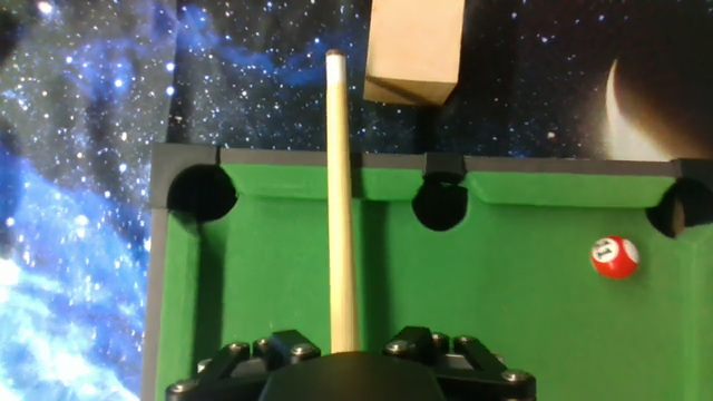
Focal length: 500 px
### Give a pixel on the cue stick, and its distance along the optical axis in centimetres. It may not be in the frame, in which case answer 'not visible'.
<342, 201>, 24.1 centimetres

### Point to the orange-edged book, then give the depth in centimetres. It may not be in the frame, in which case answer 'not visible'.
not visible

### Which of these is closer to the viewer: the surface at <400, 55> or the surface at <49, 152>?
The surface at <400, 55>.

